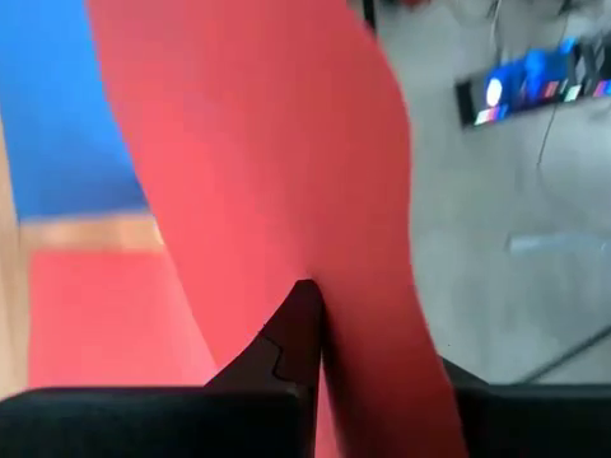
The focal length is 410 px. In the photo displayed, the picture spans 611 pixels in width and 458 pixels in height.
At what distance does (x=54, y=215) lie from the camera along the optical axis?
0.311 metres

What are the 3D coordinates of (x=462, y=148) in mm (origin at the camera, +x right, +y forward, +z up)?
(753, 2027, 389)

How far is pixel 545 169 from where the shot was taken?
2489 mm

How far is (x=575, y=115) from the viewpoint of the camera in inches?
106.55

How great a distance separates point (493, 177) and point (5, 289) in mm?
2251

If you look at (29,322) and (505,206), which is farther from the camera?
(505,206)

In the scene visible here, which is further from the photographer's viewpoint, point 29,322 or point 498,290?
point 498,290

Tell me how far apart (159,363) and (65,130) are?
0.211 m

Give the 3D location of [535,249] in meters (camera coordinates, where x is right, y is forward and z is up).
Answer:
(1.314, 2.432, -0.121)

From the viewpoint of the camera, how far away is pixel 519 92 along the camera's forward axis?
185.9 cm

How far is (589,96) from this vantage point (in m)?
1.670

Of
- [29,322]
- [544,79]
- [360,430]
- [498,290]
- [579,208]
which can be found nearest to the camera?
[360,430]

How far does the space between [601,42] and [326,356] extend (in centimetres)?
212.2

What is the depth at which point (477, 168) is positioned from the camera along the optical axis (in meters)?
2.103

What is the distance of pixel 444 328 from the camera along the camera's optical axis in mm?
1939

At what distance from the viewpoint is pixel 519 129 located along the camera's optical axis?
2.334 metres

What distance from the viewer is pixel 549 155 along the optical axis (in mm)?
2517

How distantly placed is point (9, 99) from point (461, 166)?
1988 mm

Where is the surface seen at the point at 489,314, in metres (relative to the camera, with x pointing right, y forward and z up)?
(0.938, 2.159, -0.440)

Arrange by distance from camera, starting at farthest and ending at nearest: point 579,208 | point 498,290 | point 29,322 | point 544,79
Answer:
point 579,208 → point 498,290 → point 544,79 → point 29,322

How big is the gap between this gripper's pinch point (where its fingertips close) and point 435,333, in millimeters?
1939

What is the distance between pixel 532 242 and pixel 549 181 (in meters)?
0.414

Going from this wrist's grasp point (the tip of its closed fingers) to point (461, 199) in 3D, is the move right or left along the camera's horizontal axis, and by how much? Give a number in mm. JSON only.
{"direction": "right", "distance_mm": 738}

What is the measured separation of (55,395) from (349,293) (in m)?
0.059

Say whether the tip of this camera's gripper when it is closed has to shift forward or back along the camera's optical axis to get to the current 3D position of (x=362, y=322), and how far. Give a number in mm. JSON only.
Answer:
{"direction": "back", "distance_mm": 34}

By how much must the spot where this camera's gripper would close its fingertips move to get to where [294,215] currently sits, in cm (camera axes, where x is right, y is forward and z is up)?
(-0.7, -1.1, 2.2)
